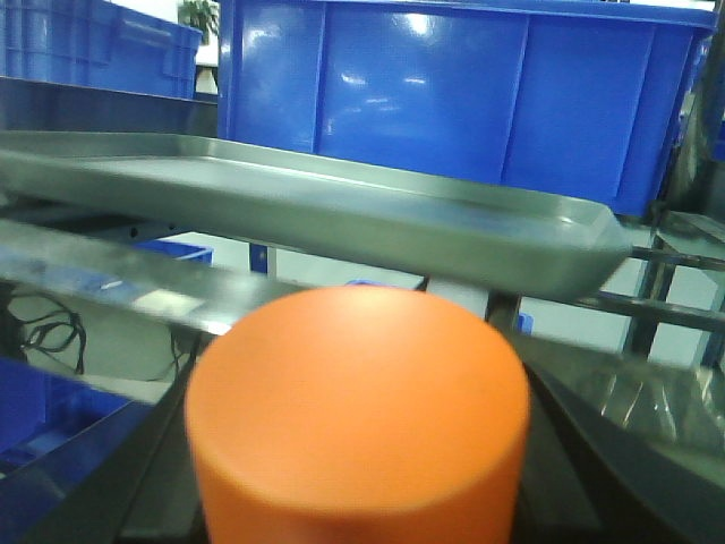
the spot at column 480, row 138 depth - 53 centimeters
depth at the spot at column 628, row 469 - 8 centimeters
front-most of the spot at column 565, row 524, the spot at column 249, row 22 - the spot at column 565, row 524
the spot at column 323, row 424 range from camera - 7 centimeters
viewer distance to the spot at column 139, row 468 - 8 centimeters
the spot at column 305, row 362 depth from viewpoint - 8 centimeters
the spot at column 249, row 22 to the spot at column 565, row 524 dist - 59 centimeters
